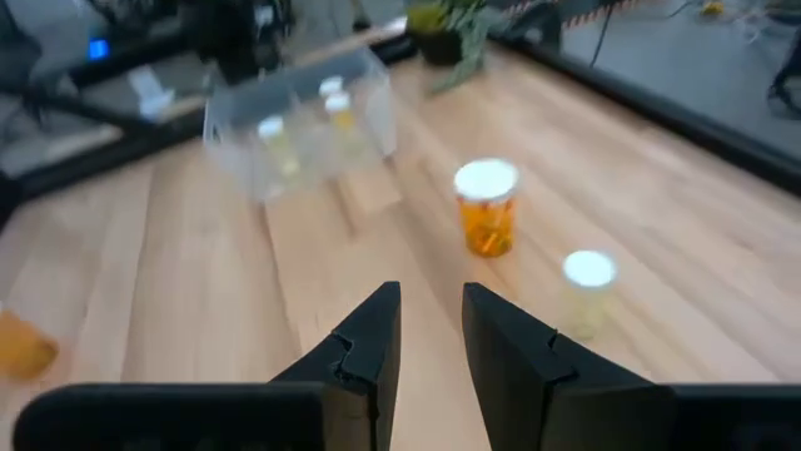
If the gripper slid straight sideways into the white cap at (484, 179), which side of the white cap at (484, 179), as the camera sees it, would take the hit, right or left? Format: JSON
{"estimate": "left"}

Which side edge, left or right, would the orange bottle at (29, 350) leave the frame through if it took the longest horizontal path out? Format: JSON
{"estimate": "right"}

If I drag the orange bottle at (29, 350) straight toward the white cap at (484, 179), which way does it move in the image, right or left? Format: JSON
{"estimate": "right"}

